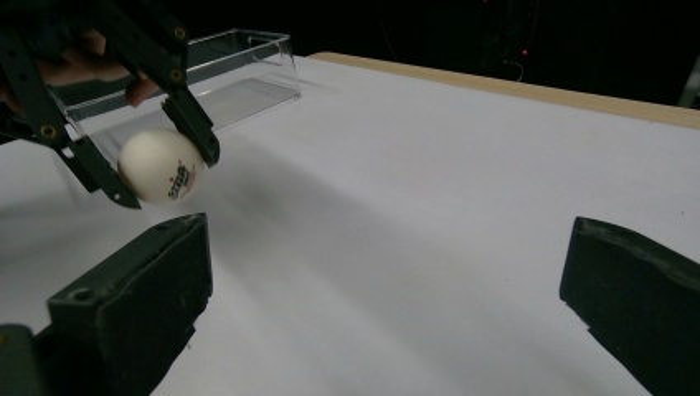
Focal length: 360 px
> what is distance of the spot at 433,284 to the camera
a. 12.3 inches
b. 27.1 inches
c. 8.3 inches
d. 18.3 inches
c
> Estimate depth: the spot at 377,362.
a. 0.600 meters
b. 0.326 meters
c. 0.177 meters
c
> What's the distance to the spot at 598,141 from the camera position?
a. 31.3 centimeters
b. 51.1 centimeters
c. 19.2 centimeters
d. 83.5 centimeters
a
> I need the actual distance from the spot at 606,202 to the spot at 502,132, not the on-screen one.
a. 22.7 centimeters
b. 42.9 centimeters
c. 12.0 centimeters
c
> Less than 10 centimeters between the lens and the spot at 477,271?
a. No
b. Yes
a
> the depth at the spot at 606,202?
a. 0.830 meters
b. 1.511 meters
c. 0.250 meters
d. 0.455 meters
c
